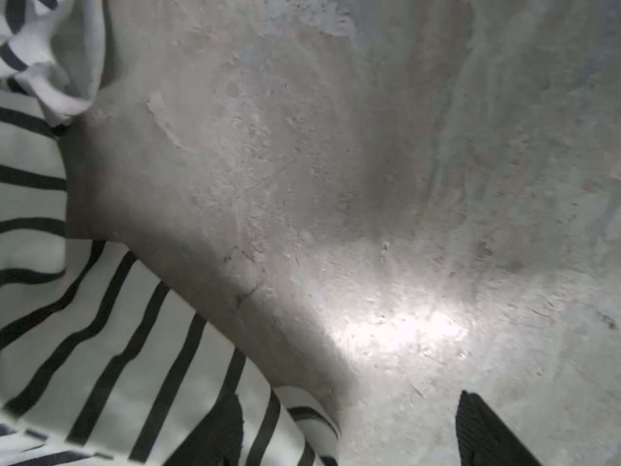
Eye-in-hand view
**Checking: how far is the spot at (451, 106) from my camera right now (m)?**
0.112 m

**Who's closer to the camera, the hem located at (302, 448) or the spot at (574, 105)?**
The spot at (574, 105)

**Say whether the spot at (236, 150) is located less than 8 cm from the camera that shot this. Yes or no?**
No

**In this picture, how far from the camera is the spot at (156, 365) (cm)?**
12.9 cm

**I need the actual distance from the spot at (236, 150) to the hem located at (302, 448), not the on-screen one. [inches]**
4.5 in

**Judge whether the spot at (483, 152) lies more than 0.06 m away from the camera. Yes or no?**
Yes

